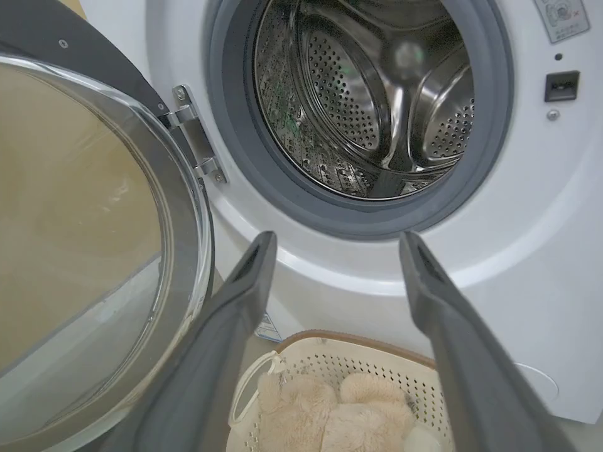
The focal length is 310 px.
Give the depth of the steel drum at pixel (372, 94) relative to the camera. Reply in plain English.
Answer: 65.0 cm from the camera.
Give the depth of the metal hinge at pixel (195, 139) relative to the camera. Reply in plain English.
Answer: 43.4 cm from the camera.
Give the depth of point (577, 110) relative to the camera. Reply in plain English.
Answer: 21.4 cm from the camera.
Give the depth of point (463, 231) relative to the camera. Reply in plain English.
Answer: 32.3 cm from the camera.
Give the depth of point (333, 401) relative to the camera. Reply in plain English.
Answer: 44.7 cm from the camera.
